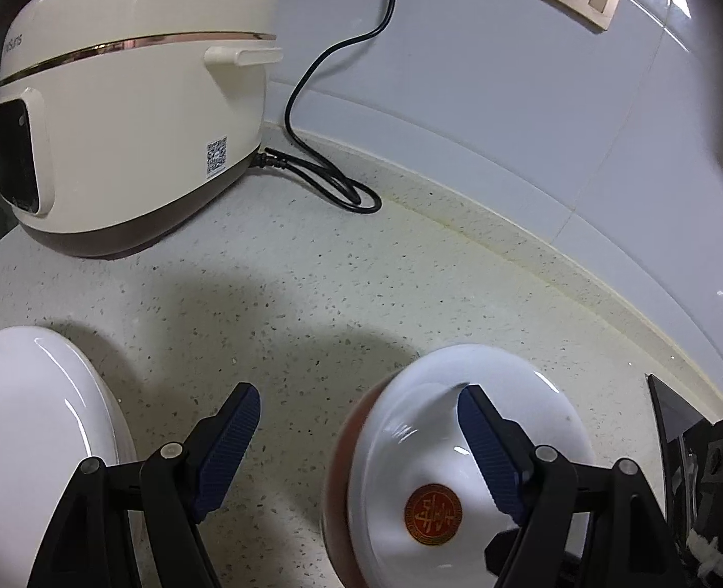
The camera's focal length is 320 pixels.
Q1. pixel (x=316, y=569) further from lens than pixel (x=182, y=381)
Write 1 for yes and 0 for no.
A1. 0

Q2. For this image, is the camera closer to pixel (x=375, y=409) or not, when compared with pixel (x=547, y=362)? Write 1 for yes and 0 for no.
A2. 1

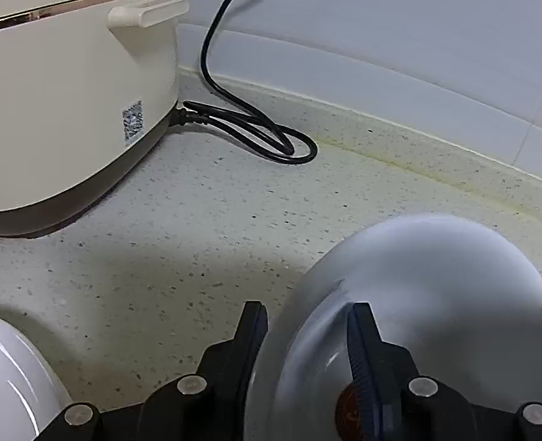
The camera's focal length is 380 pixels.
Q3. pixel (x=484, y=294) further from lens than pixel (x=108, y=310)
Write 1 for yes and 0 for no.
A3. 0

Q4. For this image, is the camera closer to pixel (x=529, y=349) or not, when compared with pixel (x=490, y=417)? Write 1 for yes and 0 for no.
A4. 0

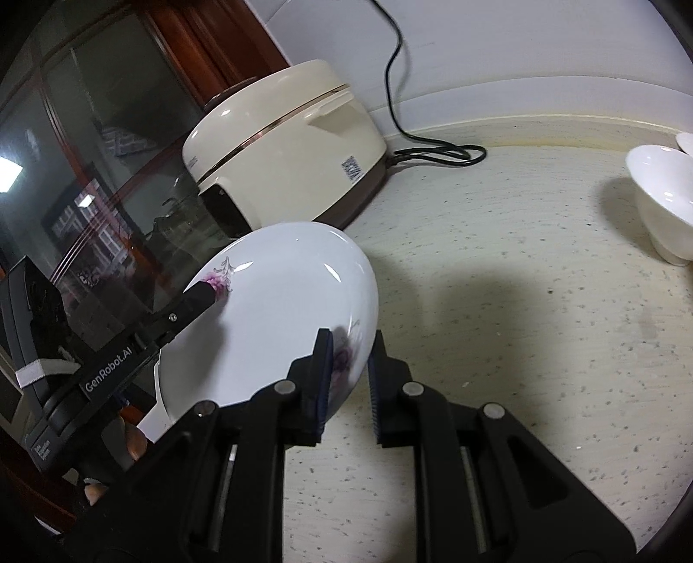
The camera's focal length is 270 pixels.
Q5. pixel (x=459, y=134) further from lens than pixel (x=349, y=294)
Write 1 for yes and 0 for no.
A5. 1

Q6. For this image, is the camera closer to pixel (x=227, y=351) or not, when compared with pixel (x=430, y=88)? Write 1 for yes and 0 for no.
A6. 1

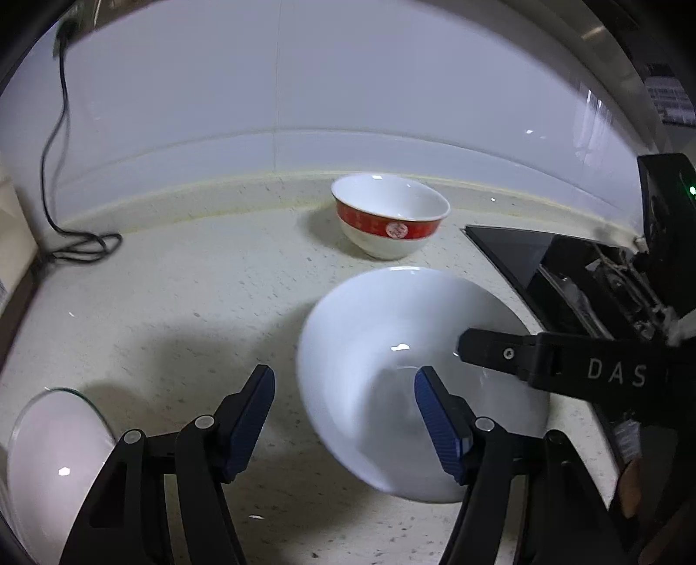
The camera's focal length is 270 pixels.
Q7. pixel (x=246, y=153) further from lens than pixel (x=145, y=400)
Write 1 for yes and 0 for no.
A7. 1

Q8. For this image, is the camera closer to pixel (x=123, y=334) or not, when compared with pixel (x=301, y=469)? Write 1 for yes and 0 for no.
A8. 0

